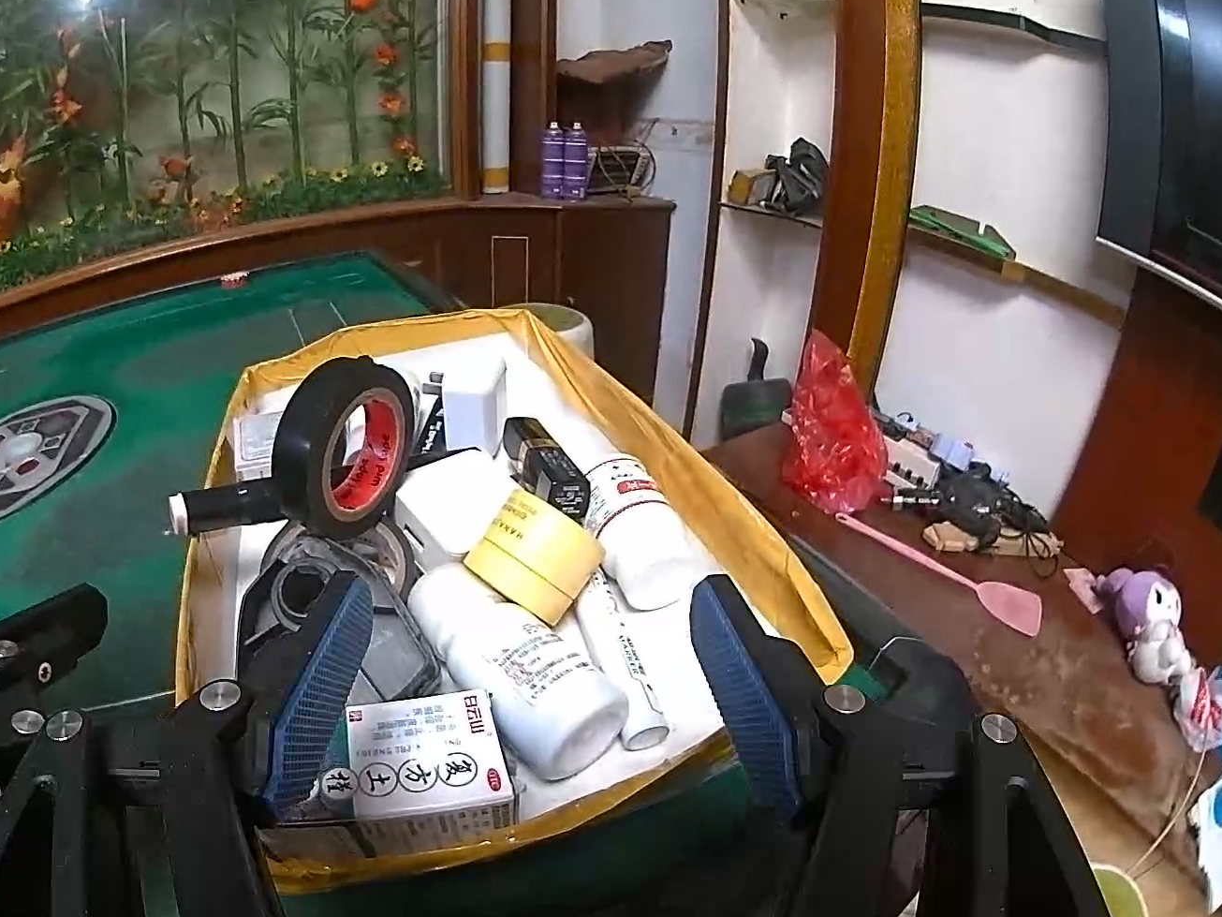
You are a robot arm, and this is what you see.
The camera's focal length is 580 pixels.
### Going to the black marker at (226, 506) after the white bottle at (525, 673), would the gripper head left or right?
Left.

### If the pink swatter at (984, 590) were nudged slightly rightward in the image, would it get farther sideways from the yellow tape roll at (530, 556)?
Yes.

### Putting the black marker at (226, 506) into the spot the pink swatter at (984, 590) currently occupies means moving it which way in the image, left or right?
Right.

